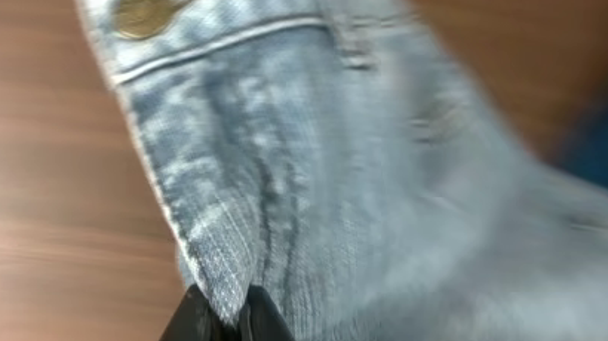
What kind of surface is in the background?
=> The background is a brown surface that looks like wood.
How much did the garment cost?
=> The photo can't show what the garment cost, so I can't tell.
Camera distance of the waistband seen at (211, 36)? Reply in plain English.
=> The distance between the lens and the waistband seen at (211, 36) is 316 millimetres.
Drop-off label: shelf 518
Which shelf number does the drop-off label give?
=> The label gives shelf 518.
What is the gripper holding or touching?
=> Light blue denim fabric
